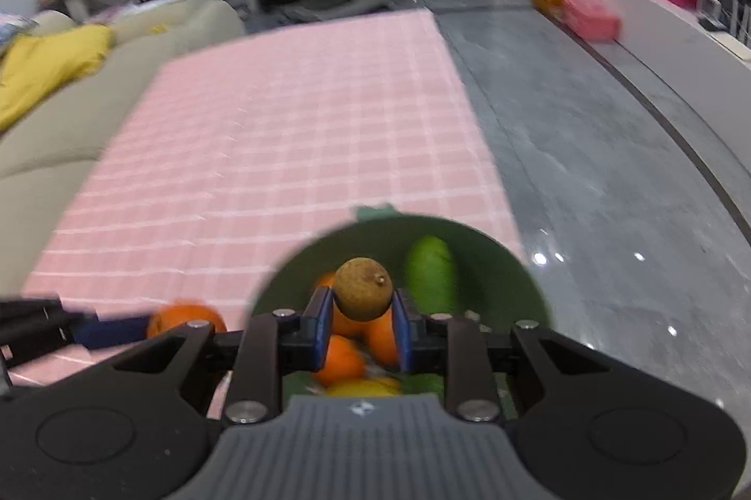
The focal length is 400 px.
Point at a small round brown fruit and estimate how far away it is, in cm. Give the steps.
Position in the image: (362, 281)
Edge pixels: (363, 257), (363, 321)
Apparent span = 321 - 257 = 64 px
Physical span ≈ 2.3 cm
Depth = focal length × physical span / apparent span = 400 × 2.3 / 64 = 14.4 cm
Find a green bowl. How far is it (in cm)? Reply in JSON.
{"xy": [496, 287], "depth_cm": 26.5}
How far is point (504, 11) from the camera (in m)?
1.881
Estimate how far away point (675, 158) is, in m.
0.941
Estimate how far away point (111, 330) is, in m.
0.156
